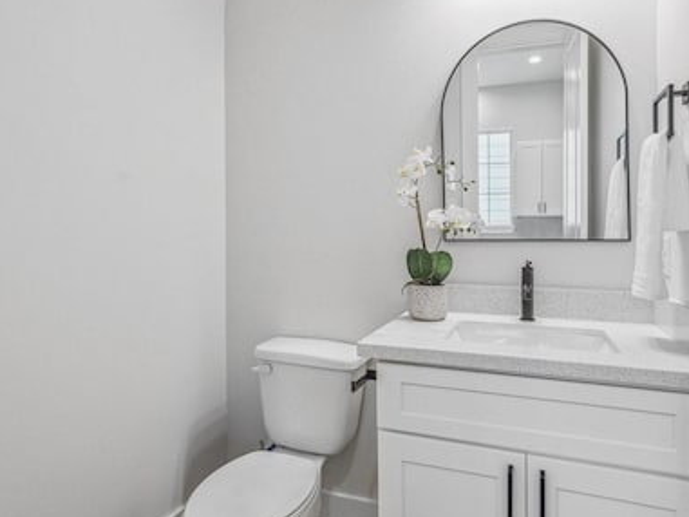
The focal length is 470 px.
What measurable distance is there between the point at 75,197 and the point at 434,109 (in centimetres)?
119

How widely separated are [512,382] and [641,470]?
32 cm

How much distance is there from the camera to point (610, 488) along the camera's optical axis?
104 centimetres

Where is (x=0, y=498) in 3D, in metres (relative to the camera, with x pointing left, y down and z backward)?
(0.84, 0.59, -1.23)

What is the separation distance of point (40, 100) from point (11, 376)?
2.36 ft

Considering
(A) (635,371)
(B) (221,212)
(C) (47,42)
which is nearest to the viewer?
(A) (635,371)

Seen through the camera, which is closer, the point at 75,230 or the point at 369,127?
the point at 75,230

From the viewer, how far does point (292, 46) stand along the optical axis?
6.15 feet

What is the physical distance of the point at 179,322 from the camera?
179 centimetres

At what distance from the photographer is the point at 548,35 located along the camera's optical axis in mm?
1511

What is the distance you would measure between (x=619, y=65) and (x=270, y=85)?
4.20 feet

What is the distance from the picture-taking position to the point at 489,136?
161 centimetres

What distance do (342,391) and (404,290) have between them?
42 cm

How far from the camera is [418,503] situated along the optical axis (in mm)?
1229

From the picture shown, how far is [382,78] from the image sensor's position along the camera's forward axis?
5.69ft

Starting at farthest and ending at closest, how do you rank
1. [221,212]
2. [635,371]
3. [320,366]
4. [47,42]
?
[221,212]
[320,366]
[47,42]
[635,371]

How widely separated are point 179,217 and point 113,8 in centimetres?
70

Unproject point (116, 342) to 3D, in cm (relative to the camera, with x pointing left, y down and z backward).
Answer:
(71, 26, -154)

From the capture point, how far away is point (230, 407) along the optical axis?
205 cm

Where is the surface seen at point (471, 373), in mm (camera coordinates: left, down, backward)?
(-323, 287, -1167)

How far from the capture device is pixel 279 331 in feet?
6.36

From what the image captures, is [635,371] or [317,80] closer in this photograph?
[635,371]

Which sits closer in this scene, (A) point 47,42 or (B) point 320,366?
(A) point 47,42
